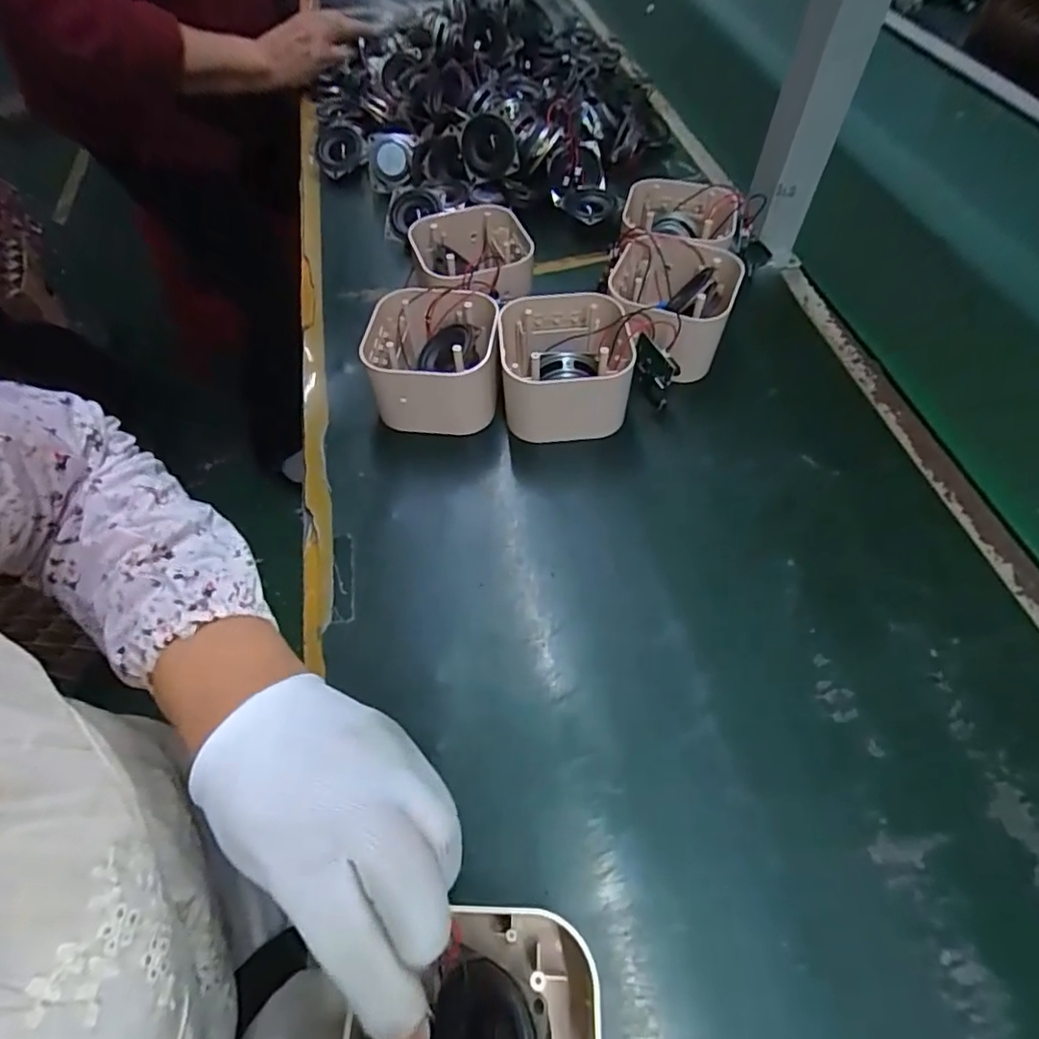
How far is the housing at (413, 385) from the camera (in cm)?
43.8
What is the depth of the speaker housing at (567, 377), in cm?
43.1
